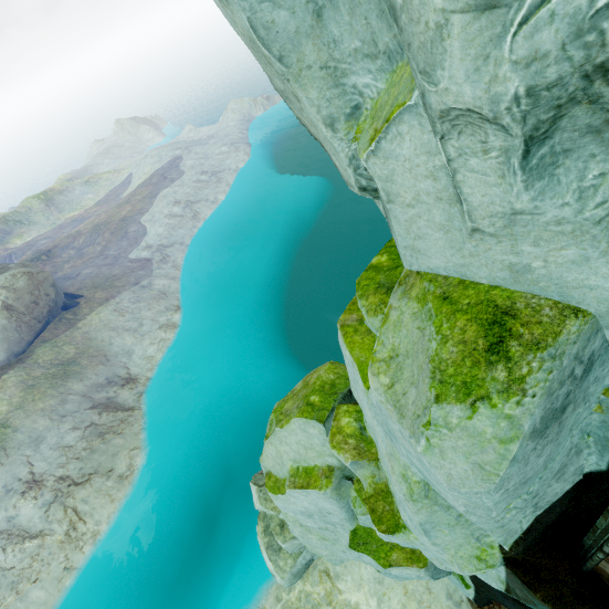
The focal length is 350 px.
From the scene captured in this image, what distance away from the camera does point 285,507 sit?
11.3 m

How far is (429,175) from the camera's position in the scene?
243 cm

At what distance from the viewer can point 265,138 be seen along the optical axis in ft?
200

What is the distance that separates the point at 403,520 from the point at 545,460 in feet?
11.2

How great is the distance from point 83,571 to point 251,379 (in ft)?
43.7

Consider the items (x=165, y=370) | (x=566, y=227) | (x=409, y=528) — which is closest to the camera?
(x=566, y=227)

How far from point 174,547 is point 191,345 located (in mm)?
13239

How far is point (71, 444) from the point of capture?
73.1ft

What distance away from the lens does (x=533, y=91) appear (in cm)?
143

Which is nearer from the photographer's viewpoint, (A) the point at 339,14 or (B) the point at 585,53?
(B) the point at 585,53

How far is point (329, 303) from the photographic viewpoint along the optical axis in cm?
3759

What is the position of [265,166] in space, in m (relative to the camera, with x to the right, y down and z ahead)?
(-5.49, -19.64, 49.62)

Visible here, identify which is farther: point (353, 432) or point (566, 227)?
point (353, 432)

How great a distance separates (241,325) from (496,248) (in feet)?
90.2

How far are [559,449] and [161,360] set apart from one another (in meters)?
28.2

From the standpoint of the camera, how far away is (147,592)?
1960 cm

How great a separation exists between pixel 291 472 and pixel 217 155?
49673 mm

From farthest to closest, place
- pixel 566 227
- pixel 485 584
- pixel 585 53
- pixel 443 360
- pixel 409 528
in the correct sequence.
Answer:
1. pixel 485 584
2. pixel 409 528
3. pixel 443 360
4. pixel 566 227
5. pixel 585 53

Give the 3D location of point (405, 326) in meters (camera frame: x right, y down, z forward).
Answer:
(1.01, 0.22, 3.56)

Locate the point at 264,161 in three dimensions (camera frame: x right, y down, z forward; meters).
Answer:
(-5.84, -20.98, 51.33)

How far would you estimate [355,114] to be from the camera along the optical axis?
9.18ft

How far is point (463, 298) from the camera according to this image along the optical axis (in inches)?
117

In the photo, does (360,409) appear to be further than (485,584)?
No
